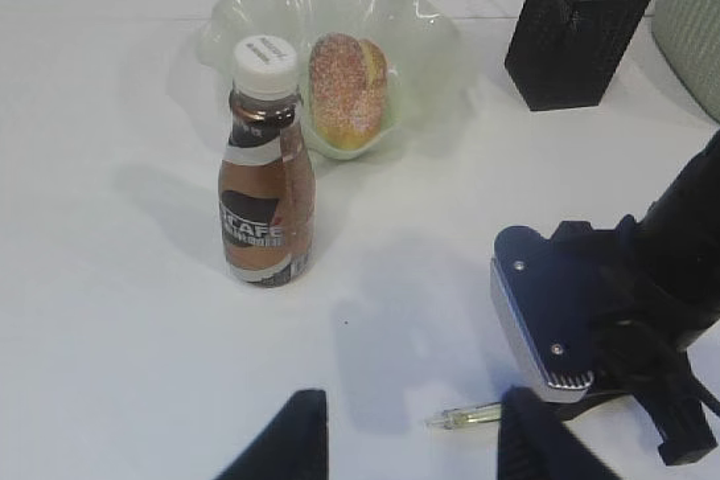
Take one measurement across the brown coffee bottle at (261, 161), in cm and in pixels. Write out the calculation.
Actual size ≈ 4.8 cm
Edge pixels: (222, 161), (309, 161)
Size in the image = 309 - 222 = 87 px
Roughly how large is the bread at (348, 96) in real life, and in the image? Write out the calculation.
Actual size ≈ 9.0 cm
Edge pixels: (348, 36), (348, 148)
Size in the image = 148 - 36 = 112 px
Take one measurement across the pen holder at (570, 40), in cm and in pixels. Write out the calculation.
Actual size ≈ 9.6 cm
Edge pixels: (518, 19), (622, 54)
Size in the image = √((622 - 518)² + (54 - 19)²) = 110 px
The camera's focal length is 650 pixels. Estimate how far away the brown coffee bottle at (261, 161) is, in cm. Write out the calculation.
Depth = focal length × actual size / size in the image = 650 × 4.8 / 87 = 35.9 cm
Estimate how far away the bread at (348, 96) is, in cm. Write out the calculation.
Depth = focal length × actual size / size in the image = 650 × 9.0 / 112 = 52.2 cm
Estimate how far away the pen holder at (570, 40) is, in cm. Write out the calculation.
Depth = focal length × actual size / size in the image = 650 × 9.6 / 110 = 56.7 cm
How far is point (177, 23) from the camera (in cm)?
59.3
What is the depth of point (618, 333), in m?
0.30
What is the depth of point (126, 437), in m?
0.36
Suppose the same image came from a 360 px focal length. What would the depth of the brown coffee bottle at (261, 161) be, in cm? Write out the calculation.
Depth = focal length × actual size / size in the image = 360 × 4.8 / 87 = 19.9 cm
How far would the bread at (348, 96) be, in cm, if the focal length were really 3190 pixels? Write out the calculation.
Depth = focal length × actual size / size in the image = 3190 × 9.0 / 112 = 256.3 cm
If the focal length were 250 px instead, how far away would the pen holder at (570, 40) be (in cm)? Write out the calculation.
Depth = focal length × actual size / size in the image = 250 × 9.6 / 110 = 21.8 cm
